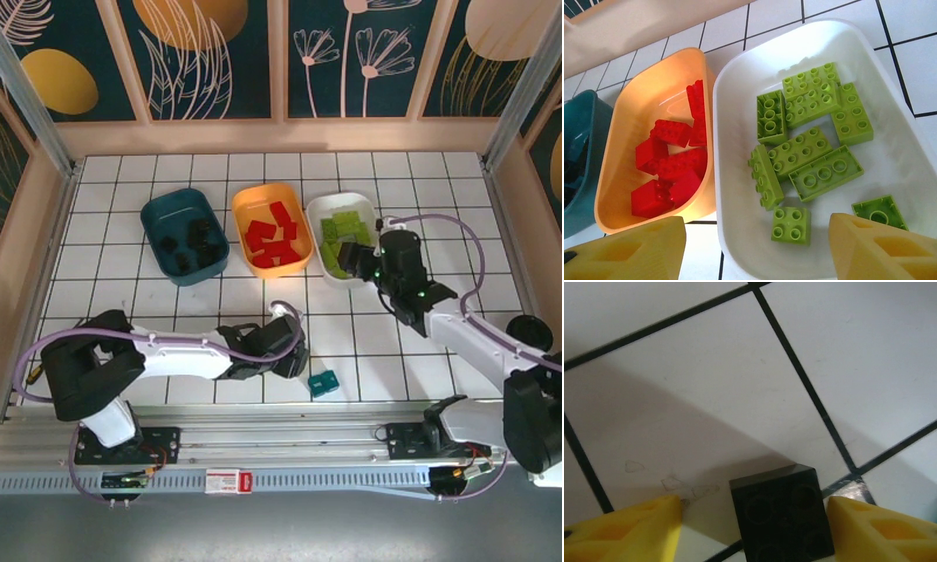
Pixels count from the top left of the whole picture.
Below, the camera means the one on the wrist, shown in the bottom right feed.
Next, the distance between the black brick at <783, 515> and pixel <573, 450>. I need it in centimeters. roughly 8.6 centimeters
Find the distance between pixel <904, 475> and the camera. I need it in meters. Roughly 0.108 meters from the viewpoint.
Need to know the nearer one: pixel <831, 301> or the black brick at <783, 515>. That would be the black brick at <783, 515>.
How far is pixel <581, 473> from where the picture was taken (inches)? Its depth is about 3.6 inches.
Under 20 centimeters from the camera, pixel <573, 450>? yes
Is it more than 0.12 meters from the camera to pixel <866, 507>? no
